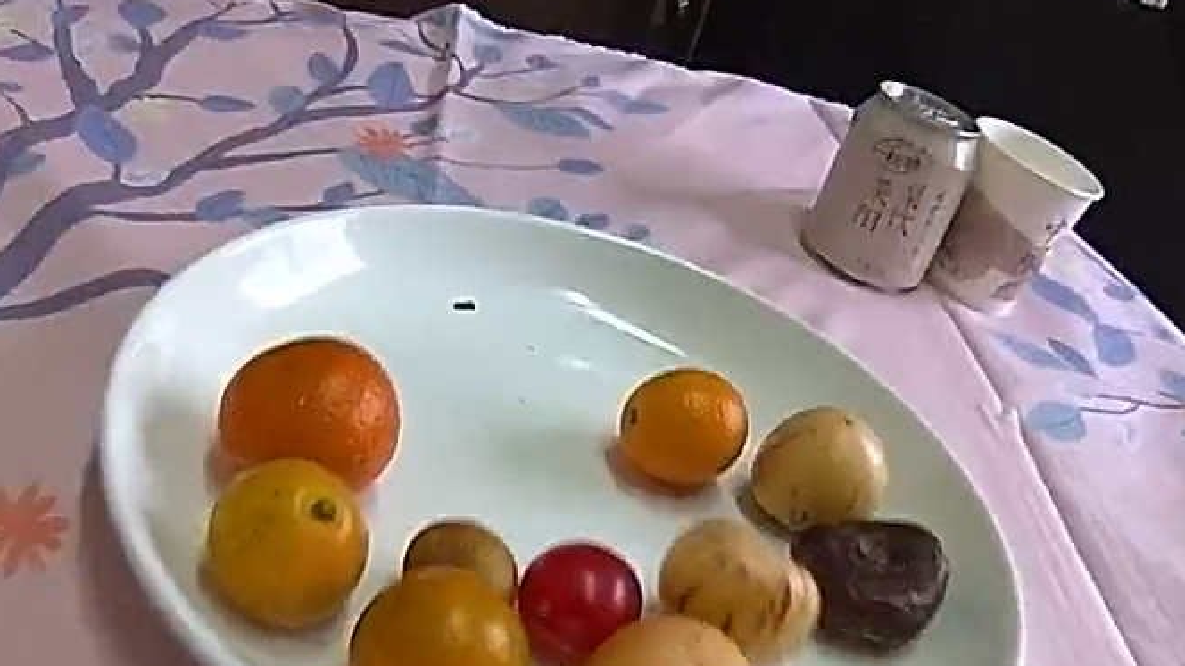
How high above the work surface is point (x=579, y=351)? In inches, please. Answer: 0.0 inches
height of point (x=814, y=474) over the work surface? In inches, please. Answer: 1.1 inches
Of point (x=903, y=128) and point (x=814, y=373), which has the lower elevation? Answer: point (x=814, y=373)
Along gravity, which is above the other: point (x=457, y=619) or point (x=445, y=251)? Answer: point (x=457, y=619)
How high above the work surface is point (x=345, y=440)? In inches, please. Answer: 1.4 inches
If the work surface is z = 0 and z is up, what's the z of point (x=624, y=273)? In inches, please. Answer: 0.9 inches
